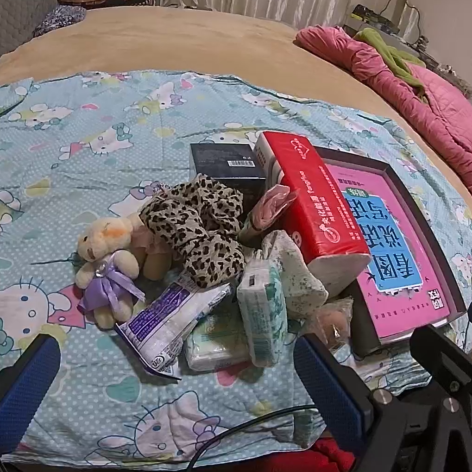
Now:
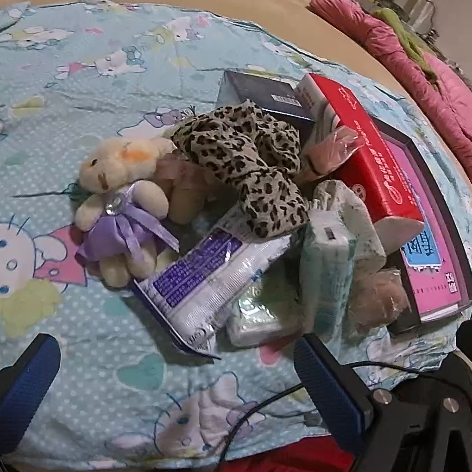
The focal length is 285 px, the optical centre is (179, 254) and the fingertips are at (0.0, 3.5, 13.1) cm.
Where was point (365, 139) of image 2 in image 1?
[308, 187]
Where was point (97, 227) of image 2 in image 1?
[90, 286]
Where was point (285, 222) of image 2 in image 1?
[221, 274]
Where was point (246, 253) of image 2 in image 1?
[192, 300]
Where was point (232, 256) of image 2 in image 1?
[181, 303]
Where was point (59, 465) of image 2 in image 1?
[66, 462]
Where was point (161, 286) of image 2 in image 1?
[133, 326]
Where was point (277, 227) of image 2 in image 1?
[215, 279]
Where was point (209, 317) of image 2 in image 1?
[166, 348]
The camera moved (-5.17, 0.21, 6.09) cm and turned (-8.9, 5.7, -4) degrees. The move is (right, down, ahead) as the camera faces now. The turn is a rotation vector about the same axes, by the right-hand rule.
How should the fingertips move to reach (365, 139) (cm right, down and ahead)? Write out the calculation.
Match in image 1: (308, 187)
Lens distortion: too large to triangulate
Depth by eye ≈ 18.9 cm
Right of the camera ≈ 15.8 cm
Down from the camera ≈ -9.8 cm
From the fingertips = (right, down, depth) - fingertips = (15.8, -9.8, 18.9) - (0.0, 3.5, 13.1) = (15.8, -13.3, 5.8) cm
Is that point where the fingertips would close? no
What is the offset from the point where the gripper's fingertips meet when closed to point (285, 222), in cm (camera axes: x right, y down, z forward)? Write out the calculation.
Match in image 1: (221, 274)
Lens distortion: small
With the camera's turn undone = (221, 274) rotated by (8.9, -5.7, 4) degrees = (192, 232)
Shift in x = 192 - 285 = -93 px
Pixels from centre = 192 - 179 = 13 px
Depth = (focal length · move right - pixels from centre · move ahead) / shift = (285 · (-5.17) - 13 · 6.09) / (-93) = (-1473.45 - 79.17) / (-93) = -1552.62 / (-93) = 16.7 cm
Right of the camera ≈ 6.6 cm
Down from the camera ≈ -2.0 cm
From the fingertips = (right, down, depth) - fingertips = (6.6, -2.0, 16.7) - (0.0, 3.5, 13.1) = (6.6, -5.5, 3.6) cm
Is that point where the fingertips would close? no
